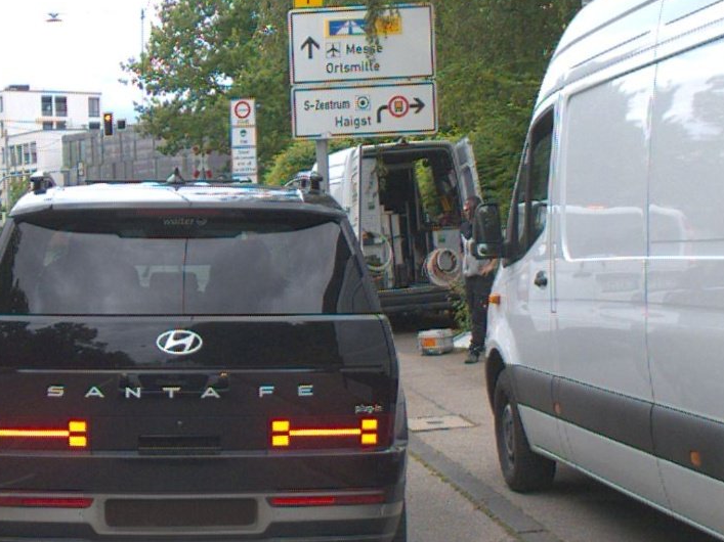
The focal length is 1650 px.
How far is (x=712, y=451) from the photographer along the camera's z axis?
6.52 metres

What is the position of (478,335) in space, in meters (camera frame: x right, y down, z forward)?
(1.27, 0.69, 18.56)

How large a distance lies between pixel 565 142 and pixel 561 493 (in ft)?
6.98

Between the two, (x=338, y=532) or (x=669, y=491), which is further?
(x=669, y=491)

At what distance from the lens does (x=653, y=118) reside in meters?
7.06

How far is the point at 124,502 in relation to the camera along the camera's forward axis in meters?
5.85

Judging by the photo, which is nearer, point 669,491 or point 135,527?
point 135,527

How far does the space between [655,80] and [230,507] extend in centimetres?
256

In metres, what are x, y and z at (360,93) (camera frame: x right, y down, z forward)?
(-0.02, -2.35, 23.01)

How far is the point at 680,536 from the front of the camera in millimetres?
8205

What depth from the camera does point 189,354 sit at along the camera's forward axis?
5.93 meters

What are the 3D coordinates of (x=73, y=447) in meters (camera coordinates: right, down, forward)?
(-1.05, 0.61, 5.94)

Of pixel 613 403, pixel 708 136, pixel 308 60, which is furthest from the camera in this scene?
pixel 308 60

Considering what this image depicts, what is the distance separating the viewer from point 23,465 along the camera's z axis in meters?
5.94

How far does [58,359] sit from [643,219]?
266 centimetres

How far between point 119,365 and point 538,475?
167 inches

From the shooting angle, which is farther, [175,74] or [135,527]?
[175,74]

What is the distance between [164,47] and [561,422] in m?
56.1

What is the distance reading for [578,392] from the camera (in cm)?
839

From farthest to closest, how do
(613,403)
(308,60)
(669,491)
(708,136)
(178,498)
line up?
(308,60) > (613,403) > (669,491) > (708,136) > (178,498)

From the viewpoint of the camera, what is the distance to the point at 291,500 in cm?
600

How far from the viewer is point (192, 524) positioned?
6.02 meters

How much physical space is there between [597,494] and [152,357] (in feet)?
14.7
